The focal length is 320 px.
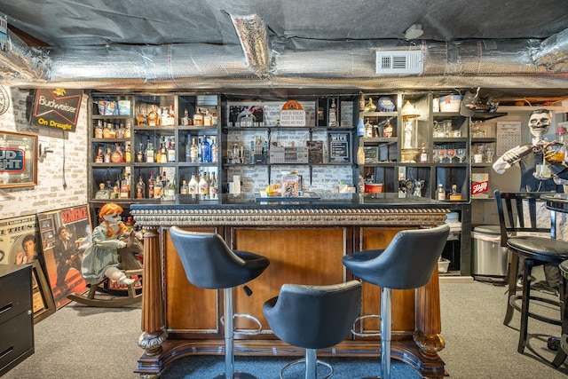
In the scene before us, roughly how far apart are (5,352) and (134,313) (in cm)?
106

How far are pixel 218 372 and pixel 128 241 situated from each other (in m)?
1.97

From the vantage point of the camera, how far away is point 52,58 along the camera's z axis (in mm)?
2795

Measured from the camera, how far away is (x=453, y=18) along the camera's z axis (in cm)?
257

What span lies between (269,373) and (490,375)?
150cm

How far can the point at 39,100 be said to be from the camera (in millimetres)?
3252

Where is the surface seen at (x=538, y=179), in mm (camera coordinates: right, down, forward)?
(3467, -133, 4367)

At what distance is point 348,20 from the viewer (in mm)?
2611

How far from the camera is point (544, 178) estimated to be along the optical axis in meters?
4.05

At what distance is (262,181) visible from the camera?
462 centimetres

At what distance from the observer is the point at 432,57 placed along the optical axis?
107 inches

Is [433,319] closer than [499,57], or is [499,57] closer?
[433,319]

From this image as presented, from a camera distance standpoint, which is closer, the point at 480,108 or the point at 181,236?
the point at 181,236

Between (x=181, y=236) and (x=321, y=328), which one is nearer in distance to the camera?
(x=321, y=328)

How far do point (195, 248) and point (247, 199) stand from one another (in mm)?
920

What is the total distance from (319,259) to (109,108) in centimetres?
354

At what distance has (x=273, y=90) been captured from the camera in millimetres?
3977

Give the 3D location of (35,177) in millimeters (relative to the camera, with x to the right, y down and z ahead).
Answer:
(-2520, -117, 3254)

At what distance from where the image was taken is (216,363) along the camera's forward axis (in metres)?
2.32

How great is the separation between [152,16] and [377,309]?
281cm

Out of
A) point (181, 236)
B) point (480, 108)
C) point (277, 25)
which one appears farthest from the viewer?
point (480, 108)

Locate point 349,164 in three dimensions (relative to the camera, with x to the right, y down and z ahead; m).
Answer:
(0.89, -0.34, 4.35)

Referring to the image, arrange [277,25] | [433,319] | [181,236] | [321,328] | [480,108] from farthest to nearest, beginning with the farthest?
[480,108], [277,25], [433,319], [181,236], [321,328]
